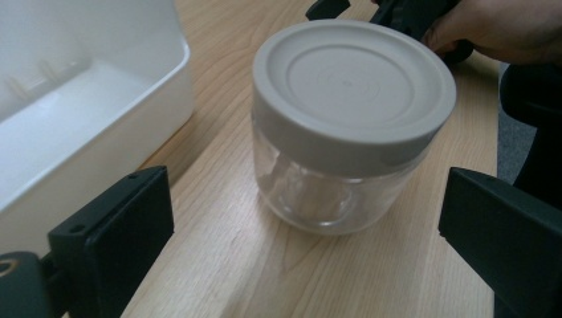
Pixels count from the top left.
The camera is separated from the white lid by 4.5 inches.
The width across the white lid works out to 2.9 inches.
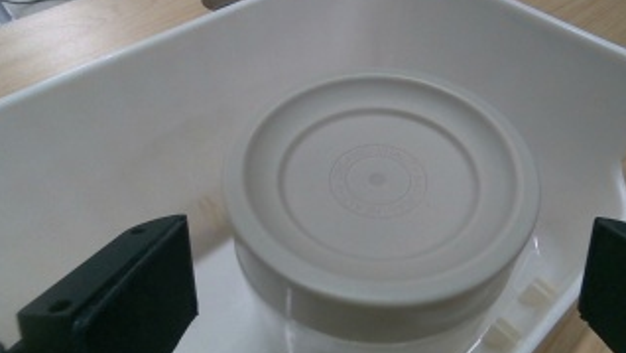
The camera is separated from the white lid by 4.4 inches.
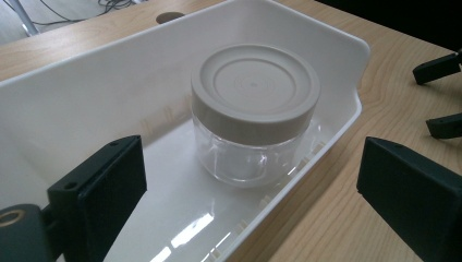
The camera is separated from the white lid by 5.8 inches.
